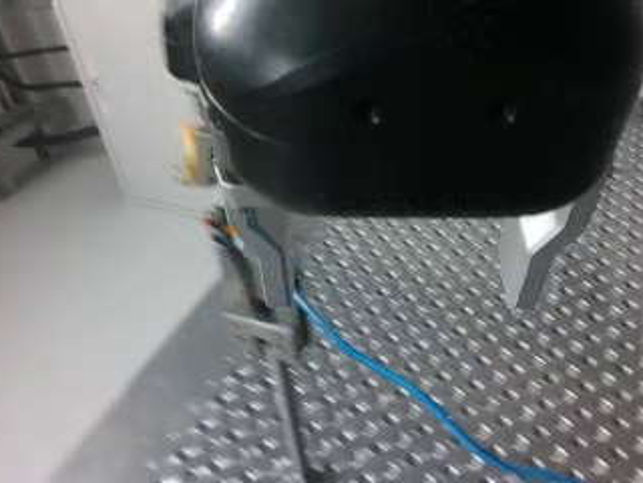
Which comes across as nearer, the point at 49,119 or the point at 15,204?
the point at 15,204

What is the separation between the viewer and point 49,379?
1365mm

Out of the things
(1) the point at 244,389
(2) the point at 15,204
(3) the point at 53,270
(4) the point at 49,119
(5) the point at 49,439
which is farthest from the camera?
(4) the point at 49,119

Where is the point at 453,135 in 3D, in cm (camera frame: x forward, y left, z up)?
(8.2, -1.8, 1.4)

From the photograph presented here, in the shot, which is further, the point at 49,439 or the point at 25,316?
the point at 25,316

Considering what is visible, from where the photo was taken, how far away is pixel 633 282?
0.418m

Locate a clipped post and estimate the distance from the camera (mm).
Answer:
[258,320], 245 mm

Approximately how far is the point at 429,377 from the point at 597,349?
10.8cm

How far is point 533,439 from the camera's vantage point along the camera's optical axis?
0.329 meters

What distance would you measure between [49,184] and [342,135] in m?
2.131

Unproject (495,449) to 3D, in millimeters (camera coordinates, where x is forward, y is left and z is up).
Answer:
(326, -94, -113)

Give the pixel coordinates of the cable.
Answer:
[374,363]

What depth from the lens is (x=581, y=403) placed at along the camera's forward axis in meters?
0.344

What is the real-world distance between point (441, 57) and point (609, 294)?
39.0 centimetres

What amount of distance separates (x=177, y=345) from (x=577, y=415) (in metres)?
0.254

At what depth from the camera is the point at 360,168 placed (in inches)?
3.39

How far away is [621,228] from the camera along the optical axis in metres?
0.469

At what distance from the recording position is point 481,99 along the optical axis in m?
0.078

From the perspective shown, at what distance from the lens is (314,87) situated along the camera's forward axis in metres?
0.077
